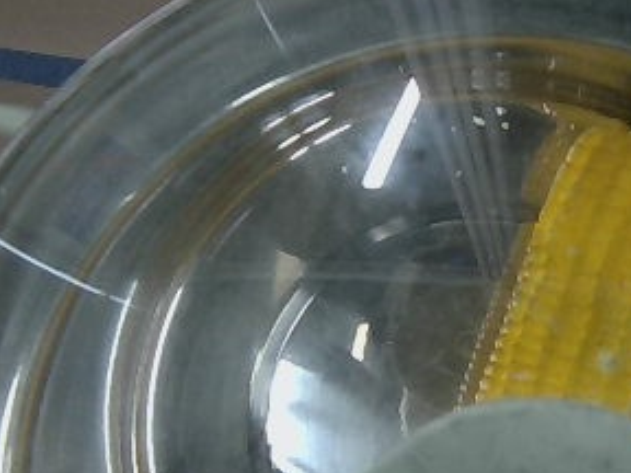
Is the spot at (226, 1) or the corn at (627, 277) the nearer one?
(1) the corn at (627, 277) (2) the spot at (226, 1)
2
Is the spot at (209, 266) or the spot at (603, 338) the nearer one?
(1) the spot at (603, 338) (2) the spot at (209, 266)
1
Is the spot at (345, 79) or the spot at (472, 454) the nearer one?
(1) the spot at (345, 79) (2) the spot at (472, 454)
2
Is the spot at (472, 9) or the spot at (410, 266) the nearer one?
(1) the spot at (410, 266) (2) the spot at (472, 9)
2
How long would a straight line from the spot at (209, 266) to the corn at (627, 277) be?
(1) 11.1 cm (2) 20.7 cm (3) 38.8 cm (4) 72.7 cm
1
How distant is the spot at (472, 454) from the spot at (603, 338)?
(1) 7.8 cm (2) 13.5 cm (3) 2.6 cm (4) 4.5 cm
1
